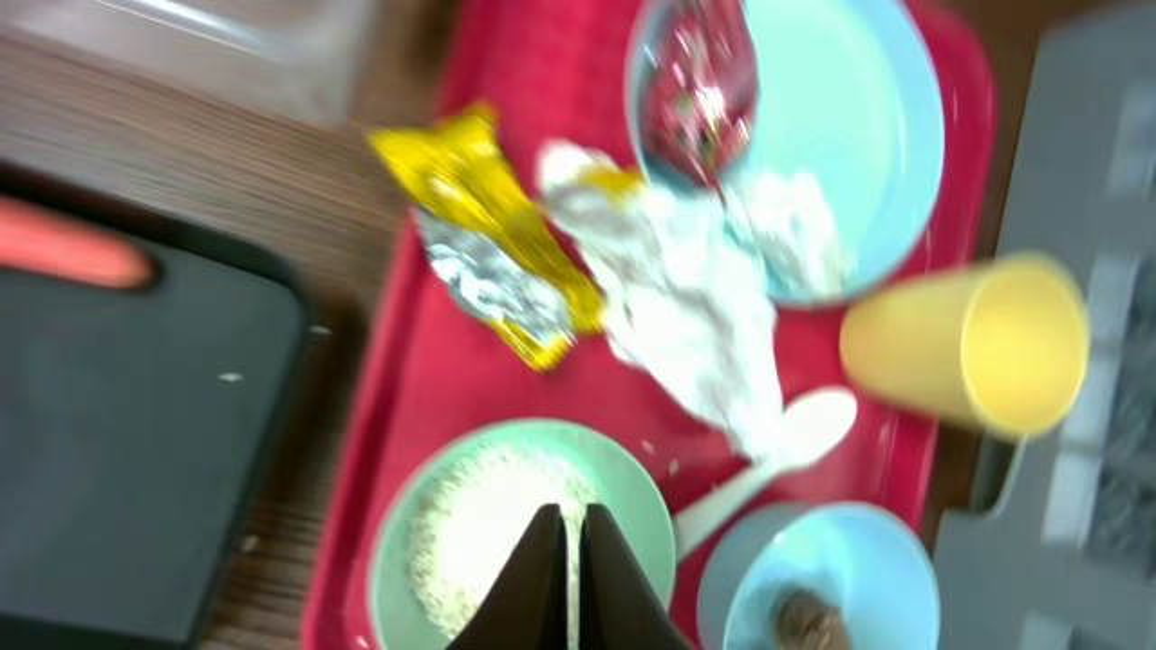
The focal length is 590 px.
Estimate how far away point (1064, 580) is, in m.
0.28
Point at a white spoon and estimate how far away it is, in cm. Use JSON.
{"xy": [820, 414], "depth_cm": 30.0}
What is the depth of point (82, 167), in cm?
22.5
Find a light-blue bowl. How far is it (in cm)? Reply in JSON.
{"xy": [837, 549], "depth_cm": 31.4}
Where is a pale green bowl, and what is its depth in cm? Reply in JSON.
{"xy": [604, 461], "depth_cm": 25.4}
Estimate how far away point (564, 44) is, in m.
0.28
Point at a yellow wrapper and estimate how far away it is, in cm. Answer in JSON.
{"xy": [447, 163], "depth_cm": 23.8}
